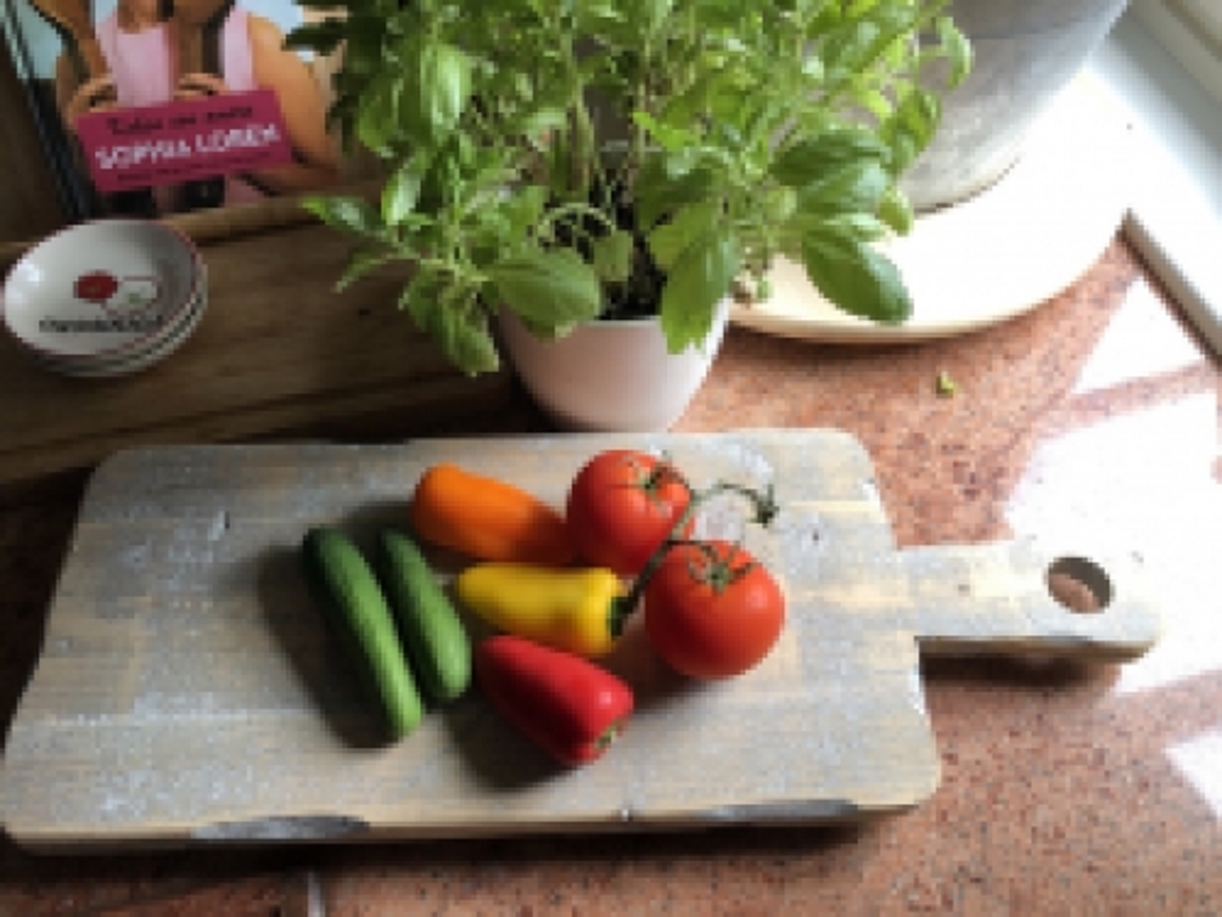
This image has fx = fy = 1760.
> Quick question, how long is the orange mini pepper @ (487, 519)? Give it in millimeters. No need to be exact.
83 mm
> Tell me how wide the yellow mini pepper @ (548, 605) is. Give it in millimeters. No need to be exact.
36 mm
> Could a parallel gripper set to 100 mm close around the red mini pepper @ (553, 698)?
yes
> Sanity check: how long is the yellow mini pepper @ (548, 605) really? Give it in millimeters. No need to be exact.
81 mm
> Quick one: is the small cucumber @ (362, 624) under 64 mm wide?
yes
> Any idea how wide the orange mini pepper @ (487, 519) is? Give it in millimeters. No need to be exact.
38 mm
